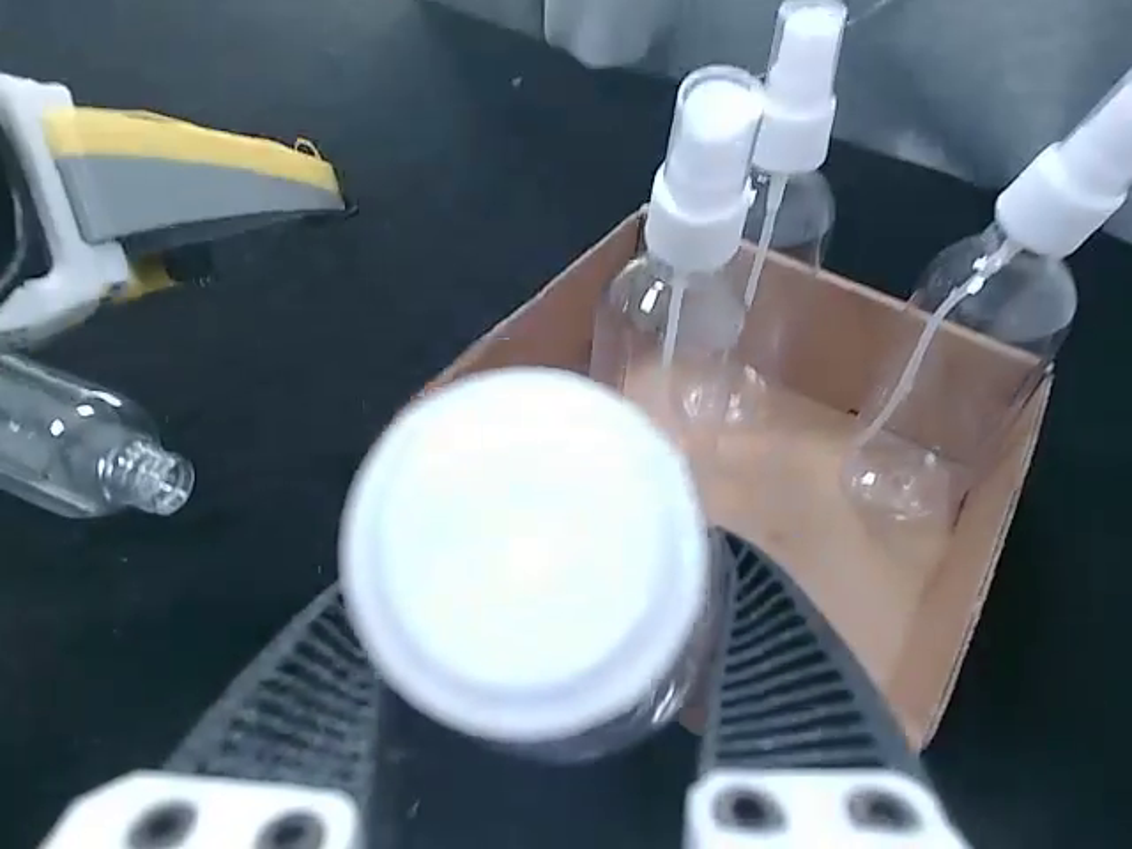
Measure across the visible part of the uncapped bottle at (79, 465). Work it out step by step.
True span ≈ 4.0 cm
Opposite edges: (61, 516), (107, 391)
Span in pixels = √((107 − 61)² + (516 − 391)²) = 133 px
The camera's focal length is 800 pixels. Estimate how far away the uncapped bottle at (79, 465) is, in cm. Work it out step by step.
Depth = focal length × true span ÷ span in pixels = 800 × 4.0 ÷ 133 = 24.1 cm
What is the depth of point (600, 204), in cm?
37.7
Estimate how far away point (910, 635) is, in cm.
23.7
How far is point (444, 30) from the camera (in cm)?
48.8
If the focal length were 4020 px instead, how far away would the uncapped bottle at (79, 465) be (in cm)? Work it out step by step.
Depth = focal length × true span ÷ span in pixels = 4020 × 4.0 ÷ 133 = 120.9 cm
